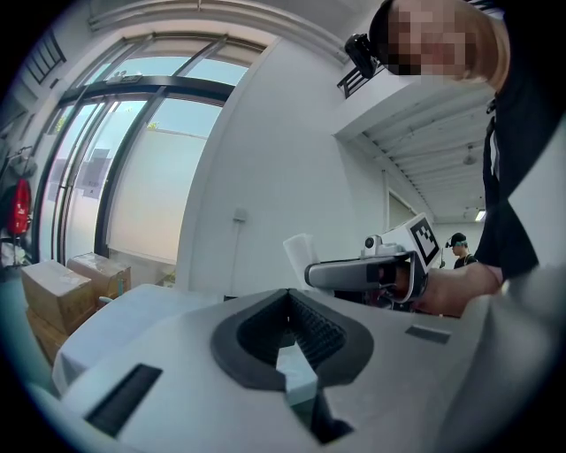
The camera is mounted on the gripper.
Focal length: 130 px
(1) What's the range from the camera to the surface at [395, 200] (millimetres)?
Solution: 2243 mm
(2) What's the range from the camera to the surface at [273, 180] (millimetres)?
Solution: 1045 mm
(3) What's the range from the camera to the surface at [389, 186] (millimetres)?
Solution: 1947 mm
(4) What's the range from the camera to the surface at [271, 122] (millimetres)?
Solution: 1053 mm
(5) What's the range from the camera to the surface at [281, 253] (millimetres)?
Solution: 1048 mm
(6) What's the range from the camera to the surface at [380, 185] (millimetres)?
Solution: 1761 mm
